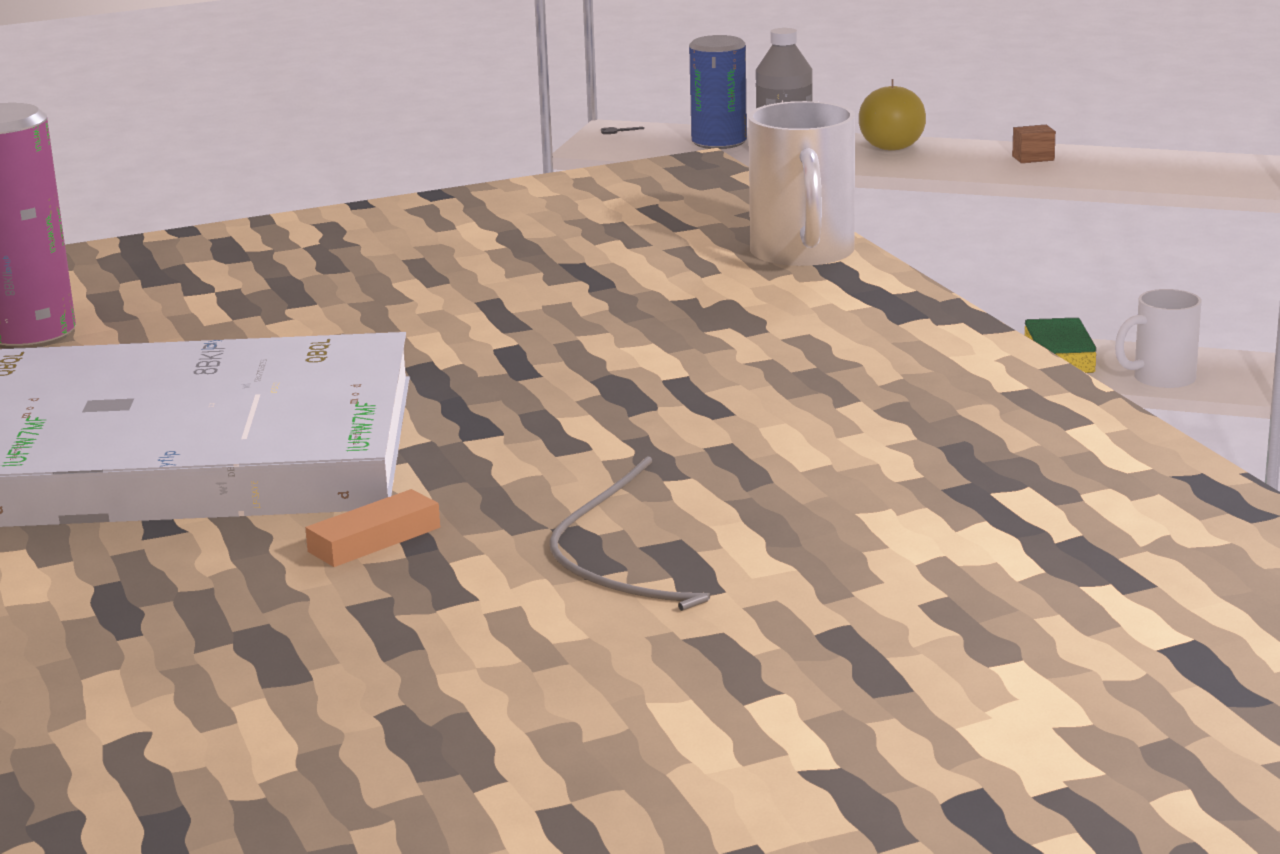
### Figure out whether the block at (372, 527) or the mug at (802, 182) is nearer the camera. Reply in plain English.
The nearer to the camera, of the mug at (802, 182) and the block at (372, 527), is the block.

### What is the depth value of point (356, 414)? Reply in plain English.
From the lens, point (356, 414) is about 113.6 cm away.

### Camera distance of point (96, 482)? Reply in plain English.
The camera depth at point (96, 482) is 108.5 cm.

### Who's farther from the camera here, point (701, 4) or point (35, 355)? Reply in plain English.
Depth comparison of point (701, 4) and point (35, 355): the farther is point (701, 4).

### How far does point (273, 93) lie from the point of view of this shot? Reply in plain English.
The z-distance from the camera to point (273, 93) is 490.3 cm.

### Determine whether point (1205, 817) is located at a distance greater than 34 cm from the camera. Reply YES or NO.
YES

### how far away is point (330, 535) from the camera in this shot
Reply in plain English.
Looking through the camera, point (330, 535) is about 104.2 cm away.

